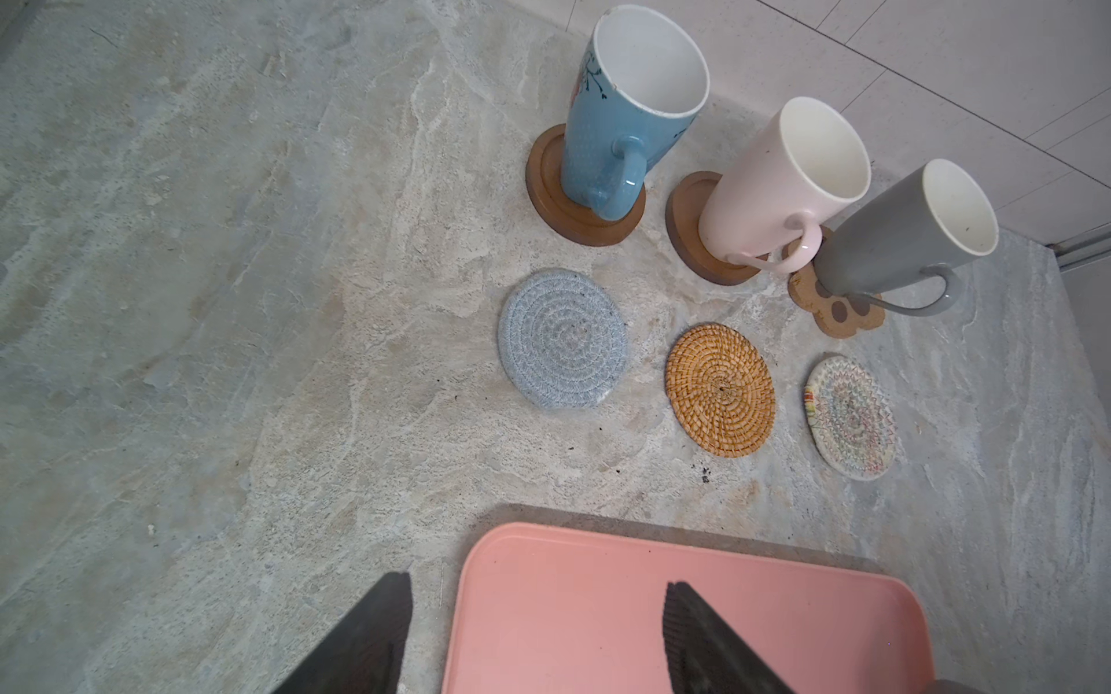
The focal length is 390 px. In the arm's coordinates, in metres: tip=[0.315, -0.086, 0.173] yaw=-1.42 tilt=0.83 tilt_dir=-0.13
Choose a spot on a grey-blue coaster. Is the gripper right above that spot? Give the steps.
Grey-blue coaster: pixel (561, 328)
Where the gripper would land: (456, 542)
Offset right in the picture ≈ 0.070 m
Offset up in the picture ≈ 0.140 m
Picture right, in the arm's axes = (cos(yaw), sin(yaw)) = (cos(-1.42), sin(-1.42)) = (0.150, -0.989)
Picture up, in the arm's axes = (-sin(yaw), cos(yaw)) = (0.989, 0.150)
Move = offset right × picture right + offset up × picture up = 0.070 × (0.150, -0.989) + 0.140 × (0.989, 0.150) = (0.149, -0.048) m
New position = tip + move = (0.315, -0.086) + (0.149, -0.048) = (0.464, -0.134) m
Distance to move = √(0.149² + (-0.048)²) = 0.157 m
Lined up (within 0.02 m)? 0.157 ≥ 0.02, so no
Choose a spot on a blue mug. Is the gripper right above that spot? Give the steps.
Blue mug: pixel (642, 88)
Where the gripper would land: (456, 542)
Offset right in the picture ≈ 0.108 m
Offset up in the picture ≈ 0.289 m
Picture right, in the arm's axes = (cos(yaw), sin(yaw)) = (cos(-1.42), sin(-1.42)) = (0.150, -0.989)
Picture up, in the arm's axes = (-sin(yaw), cos(yaw)) = (0.989, 0.150)
Move = offset right × picture right + offset up × picture up = 0.108 × (0.150, -0.989) + 0.289 × (0.989, 0.150) = (0.302, -0.063) m
New position = tip + move = (0.315, -0.086) + (0.302, -0.063) = (0.617, -0.149) m
Distance to move = √(0.302² + (-0.063)²) = 0.309 m
Lined up (within 0.02 m)? 0.309 ≥ 0.02, so no
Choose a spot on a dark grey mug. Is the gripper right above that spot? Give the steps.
Dark grey mug: pixel (927, 227)
Where the gripper would land: (456, 542)
Offset right in the picture ≈ 0.334 m
Offset up in the picture ≈ 0.206 m
Picture right, in the arm's axes = (cos(yaw), sin(yaw)) = (cos(-1.42), sin(-1.42)) = (0.150, -0.989)
Picture up, in the arm's axes = (-sin(yaw), cos(yaw)) = (0.989, 0.150)
Move = offset right × picture right + offset up × picture up = 0.334 × (0.150, -0.989) + 0.206 × (0.989, 0.150) = (0.254, -0.299) m
New position = tip + move = (0.315, -0.086) + (0.254, -0.299) = (0.569, -0.385) m
Distance to move = √(0.254² + (-0.299)²) = 0.392 m
Lined up (within 0.02 m)? 0.392 ≥ 0.02, so no
